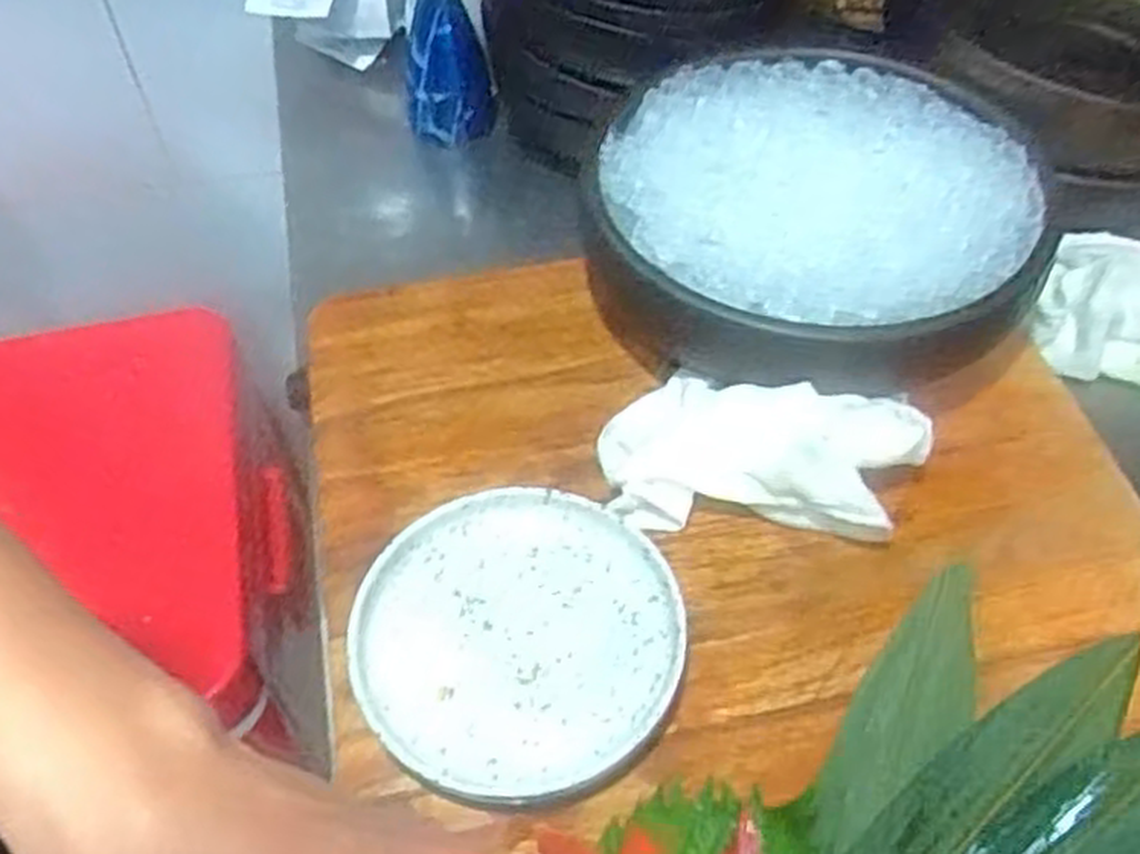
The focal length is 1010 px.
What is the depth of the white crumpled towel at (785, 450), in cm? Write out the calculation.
Endpoints: (596, 445), (925, 462)
Real size: about 15.3 cm
Size in the image = sqrt((925 - 596)^2 + (462 - 445)^2) = 329 px
Depth = focal length * real size / size in the image = 1010 * 15.3 / 329 = 47.0 cm
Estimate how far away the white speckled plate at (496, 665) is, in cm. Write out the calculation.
Endpoints: (346, 646), (688, 646)
Real size: about 14.5 cm
Size in the image = 688 - 346 = 342 px
Depth = focal length * real size / size in the image = 1010 * 14.5 / 342 = 42.8 cm
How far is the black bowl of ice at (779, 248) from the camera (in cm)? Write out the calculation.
Endpoints: (586, 233), (1060, 236)
Real size: about 25.4 cm
Size in the image = sqrt((1060 - 586)^2 + (236 - 233)^2) = 474 px
Depth = focal length * real size / size in the image = 1010 * 25.4 / 474 = 54.1 cm
